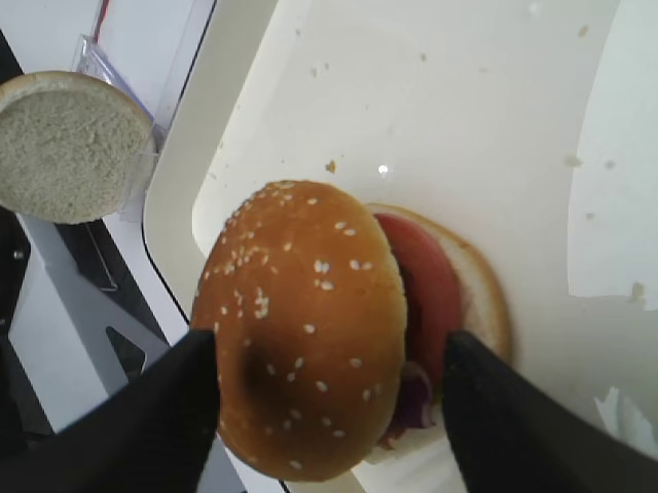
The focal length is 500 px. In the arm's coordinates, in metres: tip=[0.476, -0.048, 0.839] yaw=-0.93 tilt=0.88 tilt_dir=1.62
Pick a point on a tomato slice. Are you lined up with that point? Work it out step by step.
Tomato slice: at (422, 278)
Going straight down, the gripper lands at: (331, 369)
Gap right in the picture ≈ -0.002 m
Gap up in the picture ≈ 0.021 m
Picture right, in the arm's axes = (cos(yaw), sin(yaw)) = (cos(-0.93), sin(-0.93)) = (0.598, -0.802)
Picture up, in the arm's axes = (-sin(yaw), cos(yaw)) = (0.802, 0.598)
Move = gap right · picture right + gap up · picture up = -0.002 · (0.598, -0.802) + 0.021 · (0.802, 0.598) = (0.016, 0.014) m
Goal = tip + move = (0.476, -0.048) + (0.016, 0.014) = (0.492, -0.034) m
Length of the move = √(0.016² + 0.014²) = 0.021 m
Lined up (within 0.02 m)? 0.021 ≥ 0.02, so no
